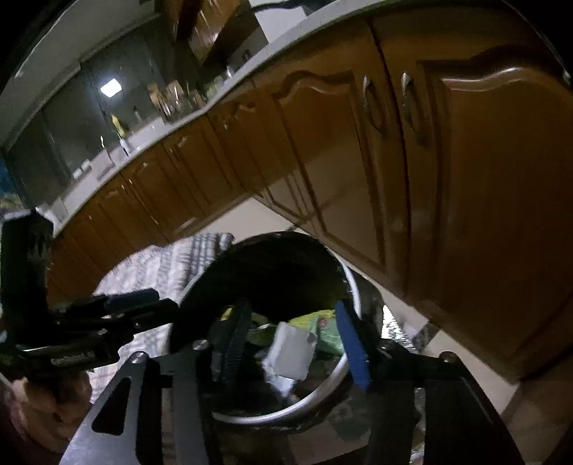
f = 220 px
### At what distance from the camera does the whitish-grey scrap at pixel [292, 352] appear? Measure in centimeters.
18.4 cm

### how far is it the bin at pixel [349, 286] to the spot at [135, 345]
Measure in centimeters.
30.9 cm

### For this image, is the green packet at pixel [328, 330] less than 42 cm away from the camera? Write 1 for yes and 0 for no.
1

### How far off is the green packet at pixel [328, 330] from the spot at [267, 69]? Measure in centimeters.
59.1 cm

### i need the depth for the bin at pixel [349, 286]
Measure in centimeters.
17.7 cm

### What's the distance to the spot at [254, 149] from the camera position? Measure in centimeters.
91.2 cm

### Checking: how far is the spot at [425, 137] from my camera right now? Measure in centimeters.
25.4 cm

